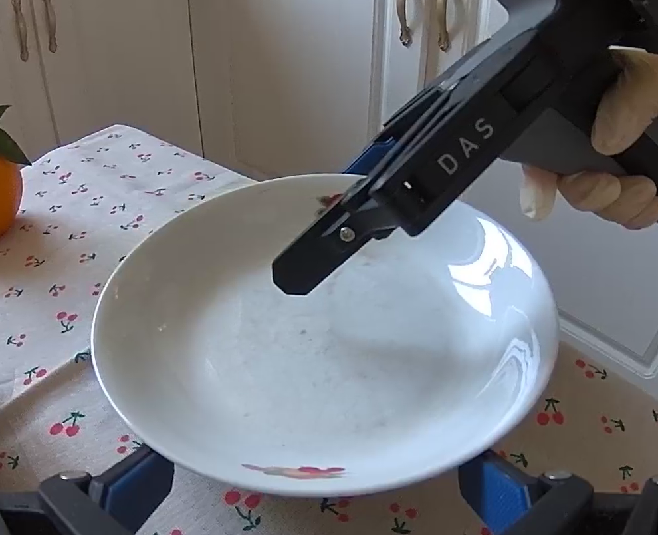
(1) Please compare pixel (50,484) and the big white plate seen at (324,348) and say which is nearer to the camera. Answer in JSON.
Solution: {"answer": "pixel (50,484)"}
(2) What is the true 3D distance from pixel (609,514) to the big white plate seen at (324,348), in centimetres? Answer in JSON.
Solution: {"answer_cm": 12.3}
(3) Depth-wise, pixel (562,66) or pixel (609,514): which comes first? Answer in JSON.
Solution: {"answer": "pixel (609,514)"}
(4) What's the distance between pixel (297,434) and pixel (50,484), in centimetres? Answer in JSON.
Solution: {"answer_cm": 8.7}
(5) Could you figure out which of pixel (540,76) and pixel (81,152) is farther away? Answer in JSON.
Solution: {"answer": "pixel (81,152)"}
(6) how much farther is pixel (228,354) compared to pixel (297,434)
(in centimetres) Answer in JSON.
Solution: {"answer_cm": 2.8}
